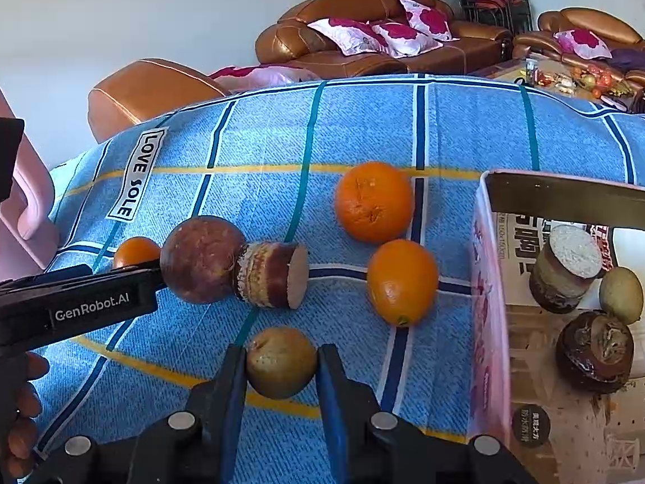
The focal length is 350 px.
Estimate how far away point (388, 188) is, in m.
0.18
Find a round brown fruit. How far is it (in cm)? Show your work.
Pixel: (200, 249)
Edge pixels: (188, 301), (211, 215)
Size in pixels = √((211 - 188)² + (301 - 215)²) = 89 px
Physical size ≈ 4.6 cm
Depth = focal length · physical size / size in pixels = 350 · 4.6 / 89 = 18.1 cm
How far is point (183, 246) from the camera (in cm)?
17.0
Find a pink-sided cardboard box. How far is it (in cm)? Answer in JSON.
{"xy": [522, 399], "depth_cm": 10.8}
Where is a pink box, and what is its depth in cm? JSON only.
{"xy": [528, 193], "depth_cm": 14.6}
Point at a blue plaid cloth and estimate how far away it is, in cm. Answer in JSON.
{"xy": [260, 160], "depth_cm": 24.7}
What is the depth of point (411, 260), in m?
0.14
